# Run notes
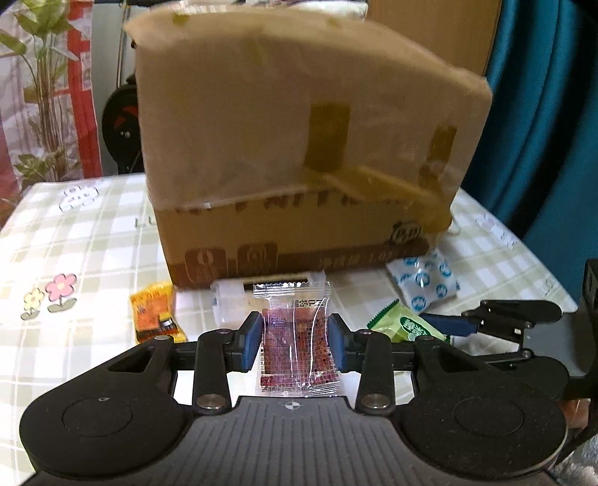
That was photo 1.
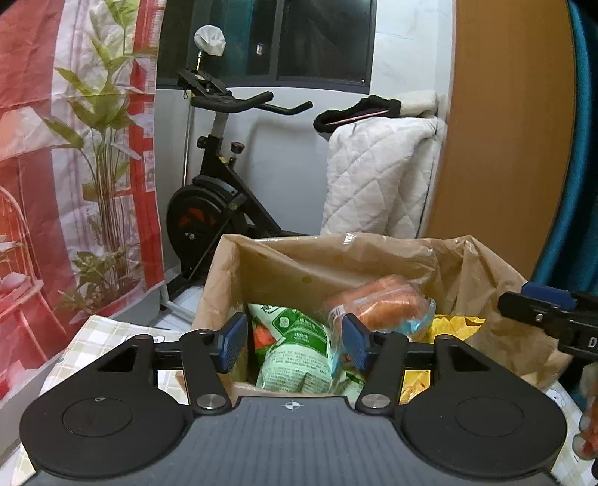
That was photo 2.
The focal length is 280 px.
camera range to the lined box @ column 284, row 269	28.8 cm
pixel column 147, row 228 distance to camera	91.1 cm
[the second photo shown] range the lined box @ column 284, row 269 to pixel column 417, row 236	58.1 cm
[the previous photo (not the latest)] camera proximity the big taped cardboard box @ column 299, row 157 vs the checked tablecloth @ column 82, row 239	the big taped cardboard box
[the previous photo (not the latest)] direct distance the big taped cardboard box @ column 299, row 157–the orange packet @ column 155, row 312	17.0 cm
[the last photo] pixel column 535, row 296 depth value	18.9 cm
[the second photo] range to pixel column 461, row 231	54.7 cm
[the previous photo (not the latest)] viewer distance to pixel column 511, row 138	49.5 cm
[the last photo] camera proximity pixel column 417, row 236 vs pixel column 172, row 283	pixel column 417, row 236
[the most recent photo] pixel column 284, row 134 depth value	122.2 cm
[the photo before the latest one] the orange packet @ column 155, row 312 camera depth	21.2 cm
